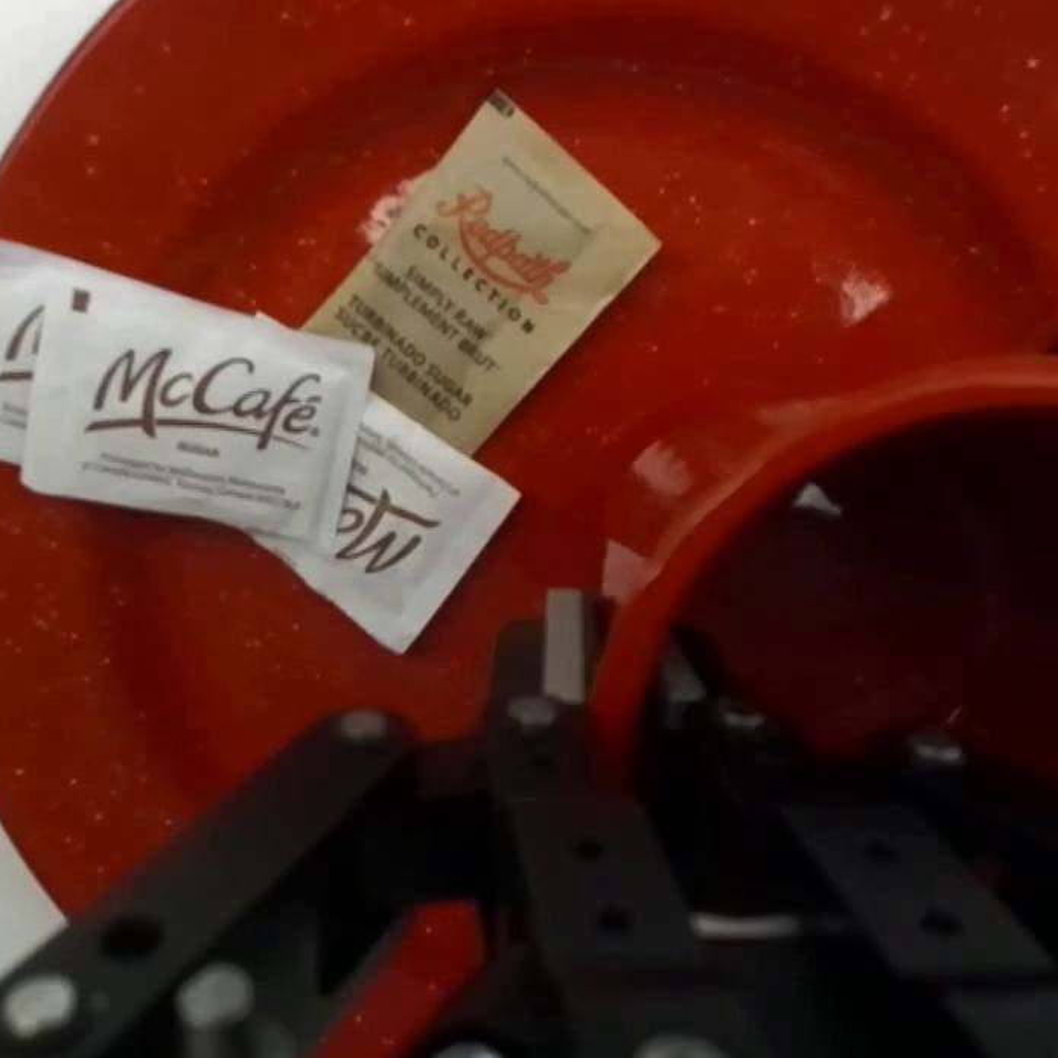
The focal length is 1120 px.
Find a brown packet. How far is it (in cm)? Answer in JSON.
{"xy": [493, 289], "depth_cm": 21.7}
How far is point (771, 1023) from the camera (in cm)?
8.7
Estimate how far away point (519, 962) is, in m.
0.094
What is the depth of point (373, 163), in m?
0.215
